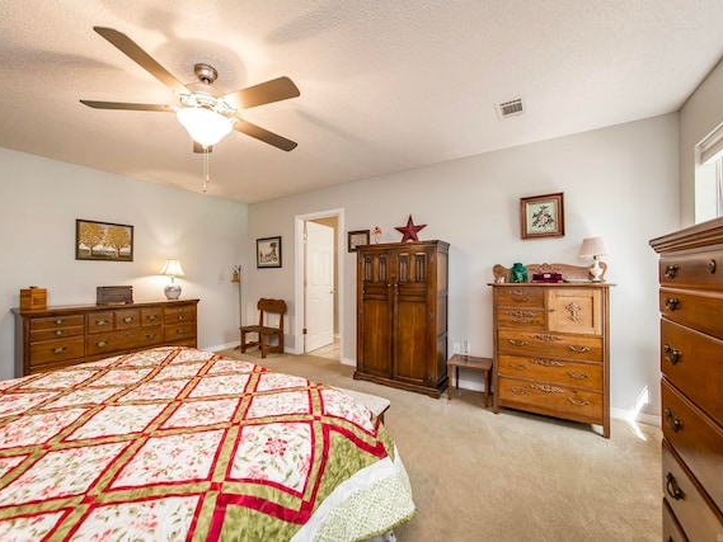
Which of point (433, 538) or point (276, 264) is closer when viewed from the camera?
point (433, 538)

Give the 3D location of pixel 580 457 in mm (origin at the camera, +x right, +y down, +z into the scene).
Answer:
(1474, 1268, 2059)

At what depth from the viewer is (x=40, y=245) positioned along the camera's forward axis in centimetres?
302

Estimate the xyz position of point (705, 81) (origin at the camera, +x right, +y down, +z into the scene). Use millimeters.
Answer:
(2245, -1241, 2022)

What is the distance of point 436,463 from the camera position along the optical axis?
1.98 m

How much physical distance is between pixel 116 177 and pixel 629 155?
5515mm

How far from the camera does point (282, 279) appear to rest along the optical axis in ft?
15.7

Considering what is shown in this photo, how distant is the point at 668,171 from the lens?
2485mm

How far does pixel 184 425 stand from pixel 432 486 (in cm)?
147

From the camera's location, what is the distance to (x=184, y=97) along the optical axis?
171 centimetres

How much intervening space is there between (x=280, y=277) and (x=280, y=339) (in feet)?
3.33

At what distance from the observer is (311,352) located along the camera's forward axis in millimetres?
4718

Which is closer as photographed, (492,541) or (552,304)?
(492,541)

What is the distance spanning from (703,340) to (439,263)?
2.28 m

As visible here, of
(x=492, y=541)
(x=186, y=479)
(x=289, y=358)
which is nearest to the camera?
(x=186, y=479)

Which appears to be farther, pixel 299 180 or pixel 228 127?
pixel 299 180

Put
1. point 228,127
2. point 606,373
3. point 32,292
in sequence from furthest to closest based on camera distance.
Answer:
point 32,292
point 606,373
point 228,127

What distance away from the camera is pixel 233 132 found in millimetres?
2580

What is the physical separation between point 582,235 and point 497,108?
1403 mm

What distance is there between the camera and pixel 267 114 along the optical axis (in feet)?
7.59

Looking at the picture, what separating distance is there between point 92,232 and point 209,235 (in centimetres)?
147

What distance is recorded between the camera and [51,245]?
122 inches

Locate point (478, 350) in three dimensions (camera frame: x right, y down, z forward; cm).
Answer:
(124, 86, 320)
